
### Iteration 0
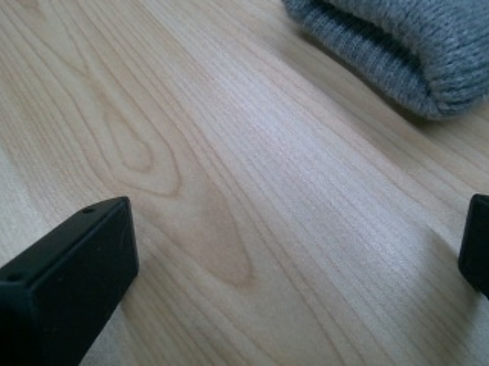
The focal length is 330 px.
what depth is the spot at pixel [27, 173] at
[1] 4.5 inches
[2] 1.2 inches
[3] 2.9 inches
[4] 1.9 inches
1

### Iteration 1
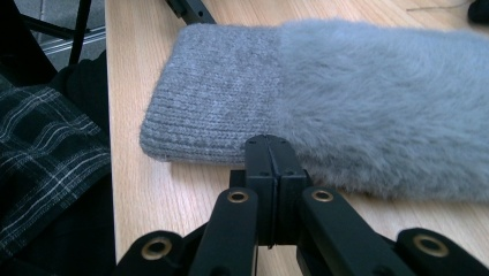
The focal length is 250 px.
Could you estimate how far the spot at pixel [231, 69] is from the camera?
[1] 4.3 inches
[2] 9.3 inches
1
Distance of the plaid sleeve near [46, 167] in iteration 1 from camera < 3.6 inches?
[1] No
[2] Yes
1

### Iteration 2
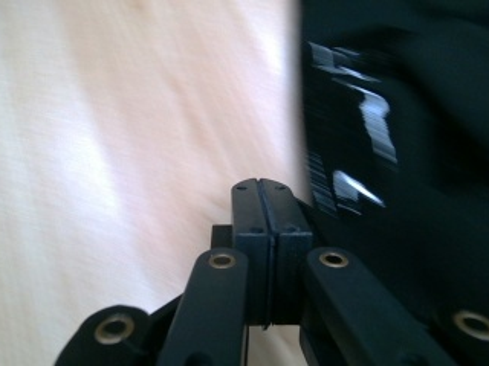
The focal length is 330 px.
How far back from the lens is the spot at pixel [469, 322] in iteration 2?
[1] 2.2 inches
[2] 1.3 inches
1
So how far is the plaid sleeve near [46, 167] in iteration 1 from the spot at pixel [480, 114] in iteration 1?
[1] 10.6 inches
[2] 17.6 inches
1
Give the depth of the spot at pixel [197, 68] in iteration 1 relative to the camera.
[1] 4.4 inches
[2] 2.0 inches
1
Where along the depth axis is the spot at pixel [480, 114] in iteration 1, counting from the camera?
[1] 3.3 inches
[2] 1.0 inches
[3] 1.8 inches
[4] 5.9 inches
1
